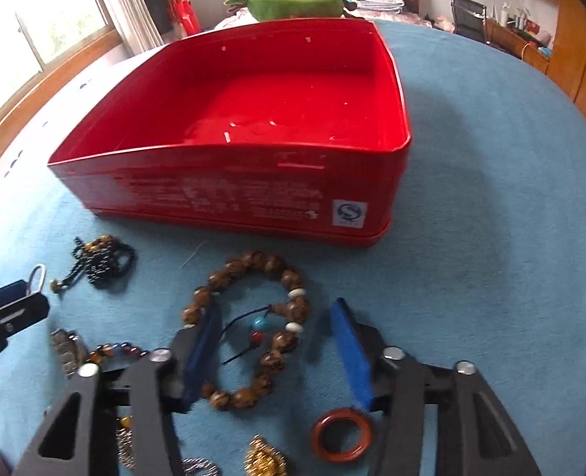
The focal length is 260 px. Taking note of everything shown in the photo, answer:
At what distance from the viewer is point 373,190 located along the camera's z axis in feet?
0.324

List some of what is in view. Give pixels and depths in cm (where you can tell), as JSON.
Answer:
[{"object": "open red tin box", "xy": [213, 188], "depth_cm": 11.8}, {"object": "metal watch", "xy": [67, 347], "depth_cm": 11.0}, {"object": "red-brown ring", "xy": [341, 435]}, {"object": "brown wooden bead bracelet", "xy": [291, 278]}, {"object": "black bead necklace", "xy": [109, 264]}, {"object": "gold pendant", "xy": [266, 465]}]

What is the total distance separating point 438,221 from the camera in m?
0.142

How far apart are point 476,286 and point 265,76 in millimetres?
291

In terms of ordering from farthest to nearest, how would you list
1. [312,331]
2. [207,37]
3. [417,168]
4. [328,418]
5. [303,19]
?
[207,37], [303,19], [417,168], [312,331], [328,418]

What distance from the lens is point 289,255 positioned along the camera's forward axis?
5.56 inches

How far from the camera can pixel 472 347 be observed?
4.06 inches

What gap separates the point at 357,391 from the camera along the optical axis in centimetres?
7.3

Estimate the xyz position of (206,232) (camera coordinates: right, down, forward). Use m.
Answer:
(-0.054, -0.004, 0.155)

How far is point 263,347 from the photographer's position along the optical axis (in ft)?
0.384

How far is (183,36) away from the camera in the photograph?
4.992ft

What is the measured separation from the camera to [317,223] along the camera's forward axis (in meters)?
0.126

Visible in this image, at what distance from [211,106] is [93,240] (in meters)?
0.176

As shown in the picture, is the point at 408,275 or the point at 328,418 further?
the point at 408,275

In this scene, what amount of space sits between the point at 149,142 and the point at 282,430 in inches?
10.37

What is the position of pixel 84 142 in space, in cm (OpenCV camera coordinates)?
(-18.4, -8.6, 16.2)

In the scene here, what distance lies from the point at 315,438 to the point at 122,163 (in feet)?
0.541
